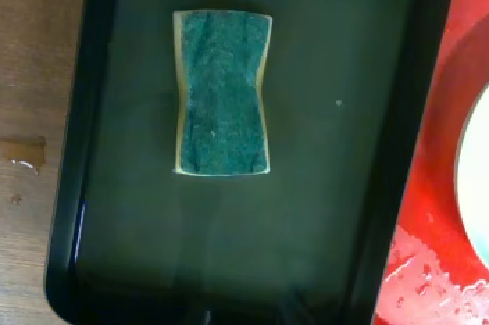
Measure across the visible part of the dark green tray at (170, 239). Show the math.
Actual span ≈ 19.0 cm
Opposite edges: (73, 90), (414, 139)
Apparent span = √((414 - 73)² + (139 - 90)²) = 345 px
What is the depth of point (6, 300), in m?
0.285
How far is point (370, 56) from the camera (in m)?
0.278
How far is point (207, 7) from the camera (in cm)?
26.5
